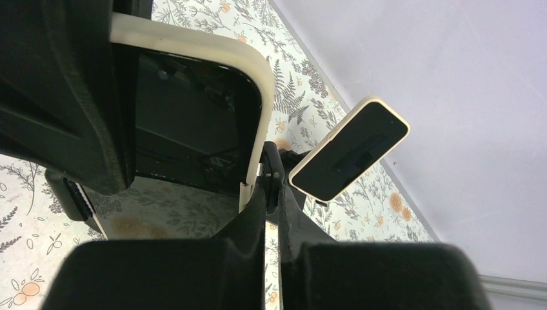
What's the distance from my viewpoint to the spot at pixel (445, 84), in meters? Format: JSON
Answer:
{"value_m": 0.446}
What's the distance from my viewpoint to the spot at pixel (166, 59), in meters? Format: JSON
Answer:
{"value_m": 0.076}
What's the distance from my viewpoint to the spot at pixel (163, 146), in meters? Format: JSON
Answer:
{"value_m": 0.108}
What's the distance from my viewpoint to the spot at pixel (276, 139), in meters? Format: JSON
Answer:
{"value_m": 0.448}
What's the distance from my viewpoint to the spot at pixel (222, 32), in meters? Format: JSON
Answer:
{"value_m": 0.435}
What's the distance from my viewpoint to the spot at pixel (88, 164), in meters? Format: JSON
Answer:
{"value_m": 0.095}
